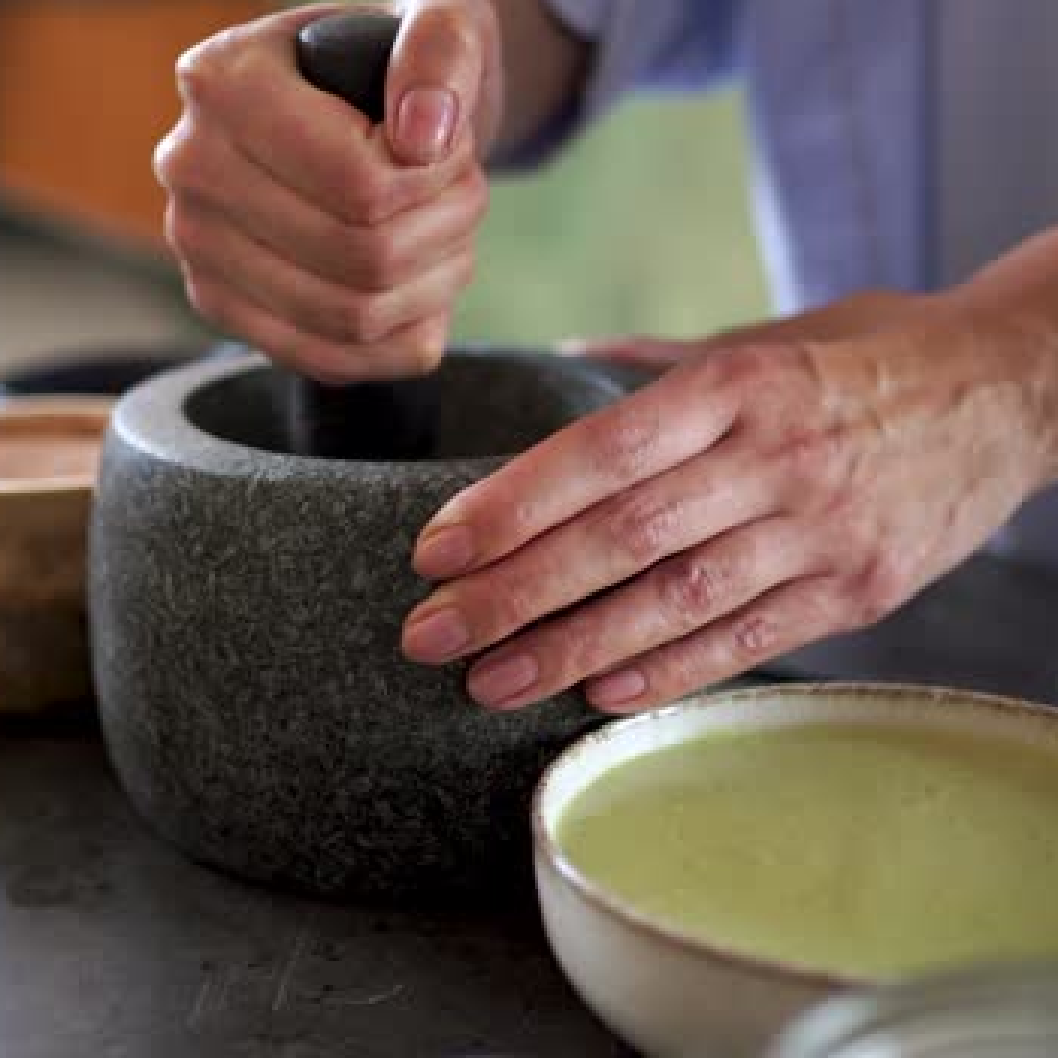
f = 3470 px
The span of the granite mortar bowl at (312, 636) from edge to edge is 15.0 centimetres.
The granite mortar bowl at (312, 636) lies at roughly 86.0 centimetres from the camera.
